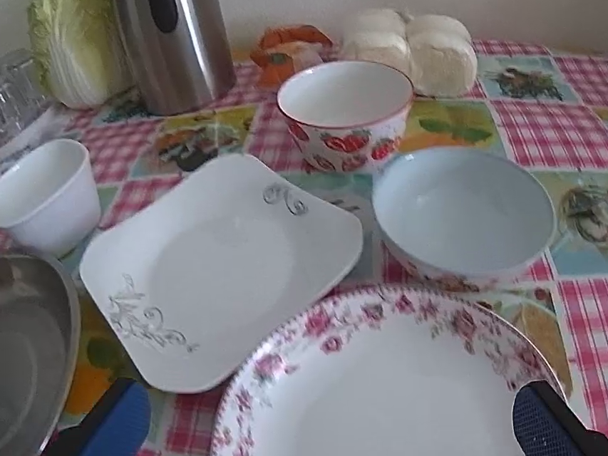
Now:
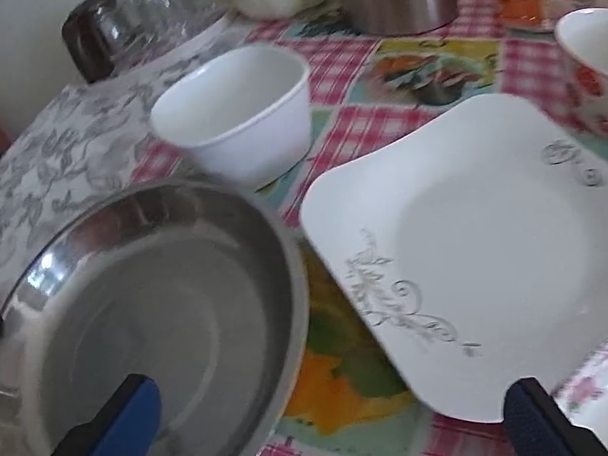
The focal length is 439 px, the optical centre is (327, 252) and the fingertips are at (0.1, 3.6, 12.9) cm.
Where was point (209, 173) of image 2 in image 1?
[23, 246]
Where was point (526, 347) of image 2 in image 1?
[231, 340]
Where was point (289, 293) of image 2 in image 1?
[70, 327]
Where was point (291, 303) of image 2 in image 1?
[70, 334]
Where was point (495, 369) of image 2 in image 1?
[206, 360]
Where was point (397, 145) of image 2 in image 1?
[150, 209]
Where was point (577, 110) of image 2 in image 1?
[304, 155]
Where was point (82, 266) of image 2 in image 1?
out of view
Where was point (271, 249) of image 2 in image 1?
[64, 298]
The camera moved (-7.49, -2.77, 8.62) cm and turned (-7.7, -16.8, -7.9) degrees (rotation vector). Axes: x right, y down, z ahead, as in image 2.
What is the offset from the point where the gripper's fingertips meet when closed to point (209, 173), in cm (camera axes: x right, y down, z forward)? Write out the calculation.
In image 1: (23, 246)
Lens distortion: too large to triangulate
Depth by eye ~ 27.9 cm
Right of the camera ~ -7.8 cm
Down from the camera ~ -5.2 cm
Offset = (right, down, depth) - fingertips = (-7.8, -5.2, 27.9) - (0.1, 3.6, 12.9) = (-7.9, -8.8, 15.0) cm
Is that point where the fingertips would close? no
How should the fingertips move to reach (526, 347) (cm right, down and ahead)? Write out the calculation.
In image 1: (231, 340)
Lens distortion: too large to triangulate
Depth by eye ~ 18.3 cm
Right of the camera ~ 9.1 cm
Down from the camera ~ 4.3 cm
Offset = (right, down, depth) - fingertips = (9.1, 4.3, 18.3) - (0.1, 3.6, 12.9) = (9.0, 0.7, 5.4) cm
Is that point where the fingertips would close? no
